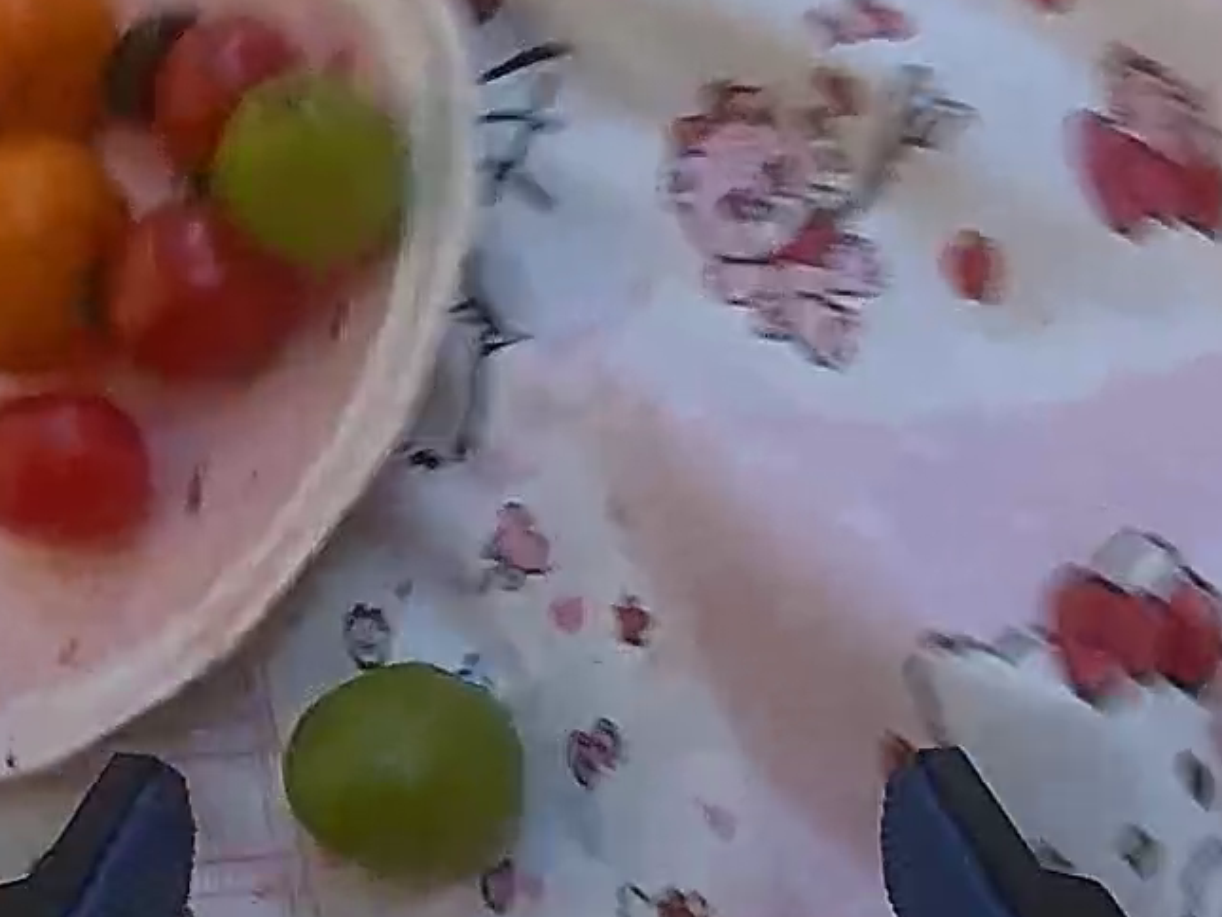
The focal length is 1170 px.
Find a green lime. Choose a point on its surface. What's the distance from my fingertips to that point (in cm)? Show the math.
Where the fingertips would meet: pixel (547, 788), depth ≈ 12.9 cm
Green lime: pixel (400, 766), depth ≈ 15.3 cm
Ahead = object depth - fingertip depth = 15.3 - 12.9 = 2.4 cm
Right of the fingertips ≈ -2.0 cm
Down from the fingertips ≈ 0.4 cm
Straight-line distance = √(ahead² + right² + down²) = √(2.4² + (-2.0)² + 0.4²) = 3.1 cm
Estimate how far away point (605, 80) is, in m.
0.195
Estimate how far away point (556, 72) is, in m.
0.200
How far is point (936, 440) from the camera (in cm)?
15.8
